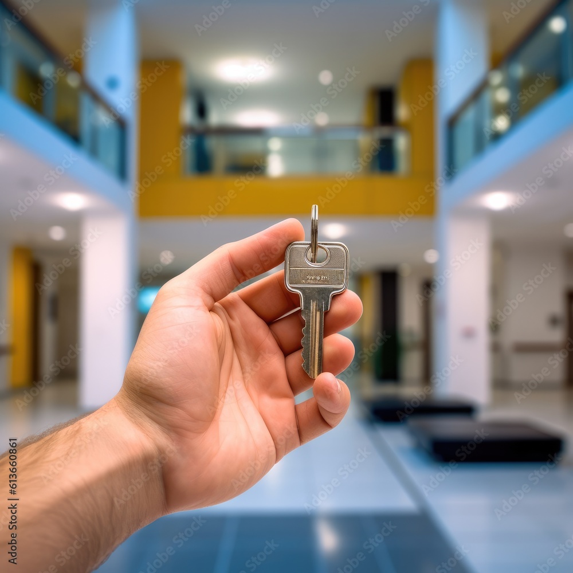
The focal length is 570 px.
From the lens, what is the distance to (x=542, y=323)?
14219mm

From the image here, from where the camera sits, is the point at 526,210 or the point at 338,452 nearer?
the point at 338,452

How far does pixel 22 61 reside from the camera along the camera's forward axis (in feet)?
20.9

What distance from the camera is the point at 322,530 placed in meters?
4.20

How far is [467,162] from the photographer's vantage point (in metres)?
9.07

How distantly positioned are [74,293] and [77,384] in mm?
3939

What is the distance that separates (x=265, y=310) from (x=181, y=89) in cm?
1193

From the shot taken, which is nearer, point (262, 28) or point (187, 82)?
point (262, 28)

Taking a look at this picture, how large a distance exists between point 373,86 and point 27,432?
1151 centimetres

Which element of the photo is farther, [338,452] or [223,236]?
[223,236]

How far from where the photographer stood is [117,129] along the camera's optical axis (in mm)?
9656

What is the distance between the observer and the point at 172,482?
1.39 metres

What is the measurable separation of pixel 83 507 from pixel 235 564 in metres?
2.74

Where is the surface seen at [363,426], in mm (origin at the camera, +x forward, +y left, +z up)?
(8820, -1192, -2159)

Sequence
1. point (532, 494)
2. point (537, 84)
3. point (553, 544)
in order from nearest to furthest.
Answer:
point (553, 544) < point (532, 494) < point (537, 84)

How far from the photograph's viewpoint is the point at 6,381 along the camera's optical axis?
13.2 metres

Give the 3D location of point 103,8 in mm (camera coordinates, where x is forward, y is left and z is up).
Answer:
(10305, 3309, 5028)

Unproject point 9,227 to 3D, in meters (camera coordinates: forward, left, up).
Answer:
(11.60, 5.64, 1.20)

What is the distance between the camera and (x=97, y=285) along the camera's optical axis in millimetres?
9586

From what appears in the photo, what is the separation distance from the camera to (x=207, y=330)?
1402mm

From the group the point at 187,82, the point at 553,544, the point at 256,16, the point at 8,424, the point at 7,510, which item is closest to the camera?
the point at 7,510

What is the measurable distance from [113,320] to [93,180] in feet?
8.32

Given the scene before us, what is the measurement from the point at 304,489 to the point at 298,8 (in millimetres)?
9048
